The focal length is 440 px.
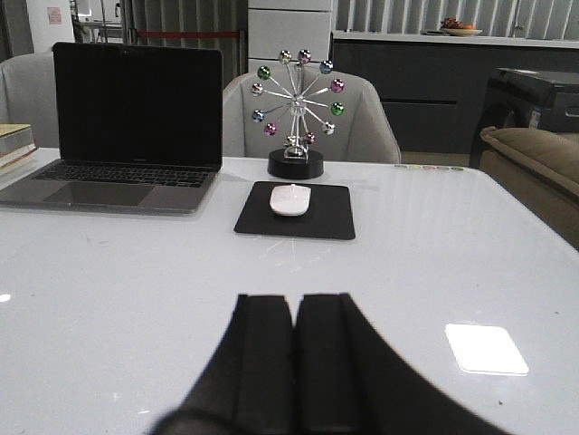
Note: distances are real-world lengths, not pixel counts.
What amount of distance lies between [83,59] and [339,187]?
1.643 feet

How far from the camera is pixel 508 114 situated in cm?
187.0

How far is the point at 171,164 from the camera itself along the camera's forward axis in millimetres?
820

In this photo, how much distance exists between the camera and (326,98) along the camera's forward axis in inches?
39.96

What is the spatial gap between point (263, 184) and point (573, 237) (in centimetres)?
85.9

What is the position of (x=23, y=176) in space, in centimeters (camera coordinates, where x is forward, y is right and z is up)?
(76.9, -44.9, 5.2)

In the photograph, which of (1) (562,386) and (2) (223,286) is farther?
(2) (223,286)

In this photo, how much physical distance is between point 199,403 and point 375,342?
0.123 feet

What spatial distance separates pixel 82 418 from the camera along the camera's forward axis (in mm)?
319

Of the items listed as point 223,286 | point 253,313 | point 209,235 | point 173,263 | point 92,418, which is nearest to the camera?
point 253,313

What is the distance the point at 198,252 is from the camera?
544 millimetres

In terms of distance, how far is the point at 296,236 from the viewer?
0.59 meters

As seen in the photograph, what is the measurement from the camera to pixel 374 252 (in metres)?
0.56

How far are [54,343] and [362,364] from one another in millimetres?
382

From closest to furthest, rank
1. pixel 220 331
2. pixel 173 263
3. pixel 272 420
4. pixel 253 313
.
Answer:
pixel 272 420 < pixel 253 313 < pixel 220 331 < pixel 173 263

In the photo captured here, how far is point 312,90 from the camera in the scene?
1026mm

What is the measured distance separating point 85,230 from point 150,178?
0.18 m

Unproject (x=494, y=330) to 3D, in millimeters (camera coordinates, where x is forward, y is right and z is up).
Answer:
(427, 197, -117)

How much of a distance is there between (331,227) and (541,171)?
971 mm

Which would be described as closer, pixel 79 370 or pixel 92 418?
pixel 92 418

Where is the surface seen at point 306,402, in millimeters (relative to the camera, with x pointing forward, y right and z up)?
(79, 3, -34)

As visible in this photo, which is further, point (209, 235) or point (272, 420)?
point (209, 235)

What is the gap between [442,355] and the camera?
0.39m
